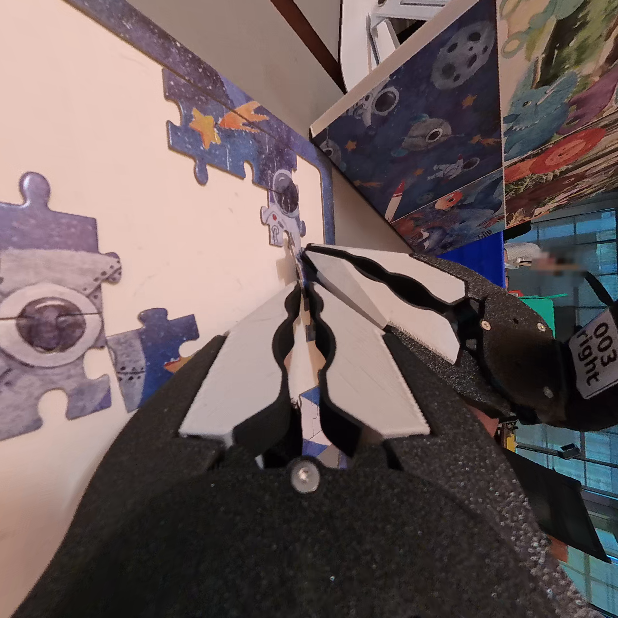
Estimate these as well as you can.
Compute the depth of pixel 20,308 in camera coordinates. 7.2 centimeters
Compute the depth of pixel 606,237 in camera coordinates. 460.0 centimeters
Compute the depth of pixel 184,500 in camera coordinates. 4.8 centimeters
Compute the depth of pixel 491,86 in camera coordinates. 16.5 centimeters
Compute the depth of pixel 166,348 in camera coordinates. 10.2 centimeters
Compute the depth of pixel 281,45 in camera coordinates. 16.3 centimeters
